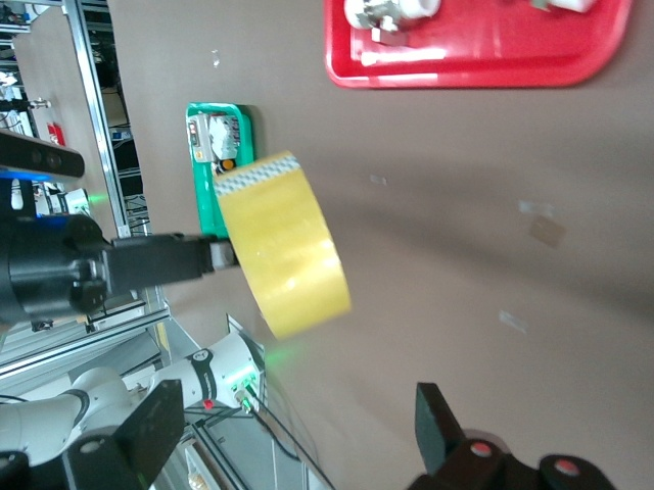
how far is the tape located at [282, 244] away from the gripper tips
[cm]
7.0 centimeters

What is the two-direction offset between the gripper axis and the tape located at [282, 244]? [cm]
left 1.2 centimeters, up 5.7 centimeters

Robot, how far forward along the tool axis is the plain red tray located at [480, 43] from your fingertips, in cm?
24.8 centimeters

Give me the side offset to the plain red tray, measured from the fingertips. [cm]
right 16.1 centimeters

